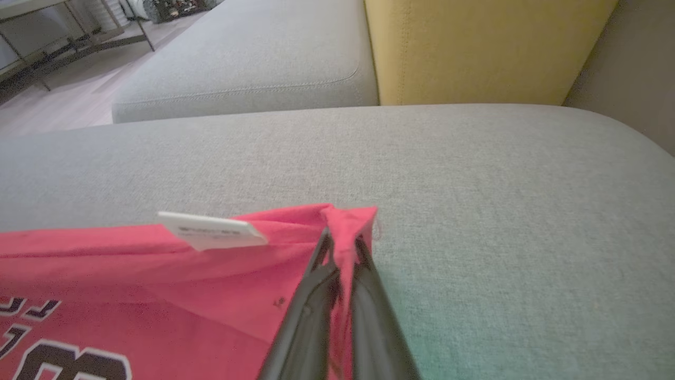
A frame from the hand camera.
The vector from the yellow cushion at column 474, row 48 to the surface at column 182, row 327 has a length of 46.4cm.
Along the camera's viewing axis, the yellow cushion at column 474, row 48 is 36.2cm out.
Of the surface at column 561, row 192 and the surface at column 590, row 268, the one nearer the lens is the surface at column 590, row 268.
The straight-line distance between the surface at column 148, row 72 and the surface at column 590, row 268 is 74.8cm.
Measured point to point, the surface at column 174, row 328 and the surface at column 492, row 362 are 17.9cm apart.
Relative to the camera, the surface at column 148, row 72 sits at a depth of 53.2cm.
